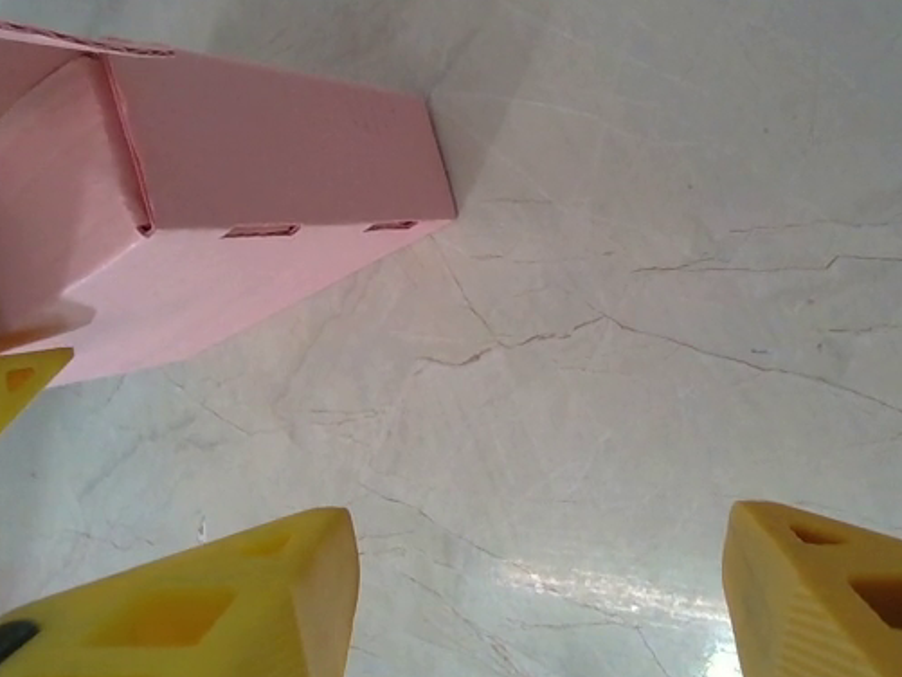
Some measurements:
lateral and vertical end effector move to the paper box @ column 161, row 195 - Left: 2.9 inches, up: 1.0 inches.
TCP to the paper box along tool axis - 2.5 inches.
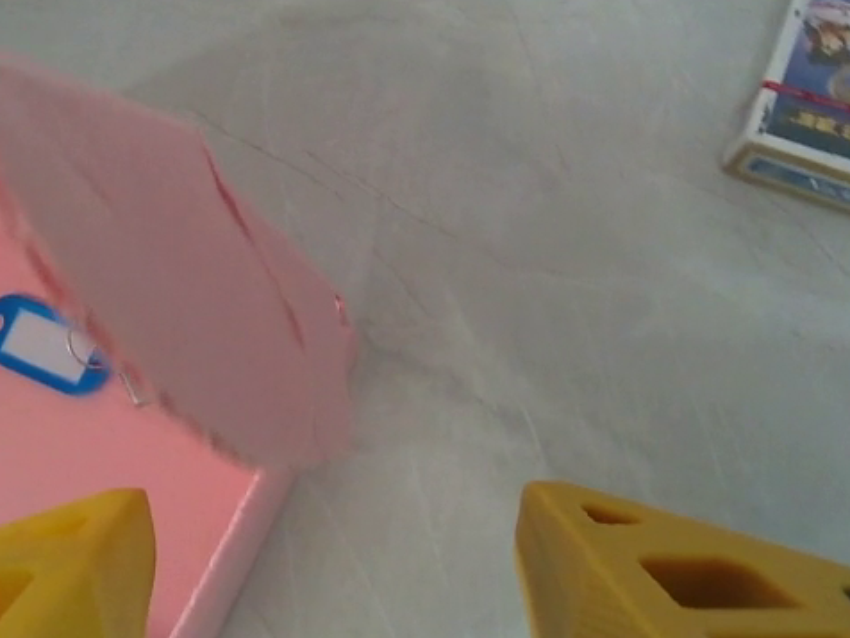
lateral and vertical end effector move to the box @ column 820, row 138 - Right: 5.2 inches, up: 0.8 inches.
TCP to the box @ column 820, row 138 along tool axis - 4.5 inches.
